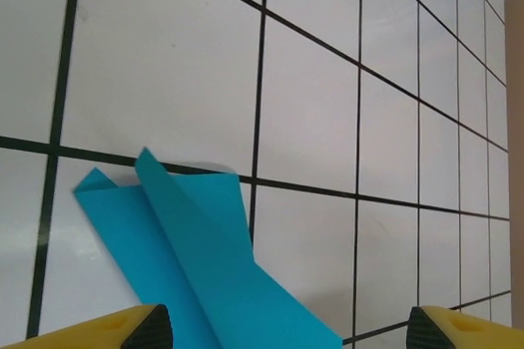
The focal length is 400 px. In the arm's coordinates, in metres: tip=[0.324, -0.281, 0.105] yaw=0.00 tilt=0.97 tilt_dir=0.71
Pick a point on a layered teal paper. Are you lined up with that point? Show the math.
Layered teal paper: pixel (200, 234)
Where the gripper would land, going straight down: (111, 282)
Offset right in the image ≈ 0.037 m
Offset up in the image ≈ 0.019 m
Image right, in the arm's axes = (cos(yaw), sin(yaw)) = (cos(0.00), sin(0.00)) = (1.000, 0.000)
Image up, in the arm's axes = (-sin(yaw), cos(yaw)) = (0.000, 1.000)
Move = offset right × image right + offset up × image up = 0.037 × (1.000, 0.000) + 0.019 × (0.000, 1.000) = (0.037, 0.019) m
New position = tip + move = (0.324, -0.281) + (0.037, 0.019) = (0.361, -0.262) m
Distance to move = √(0.037² + 0.019²) = 0.042 m
Lined up (within 0.02 m)? 0.042 ≥ 0.02, so no
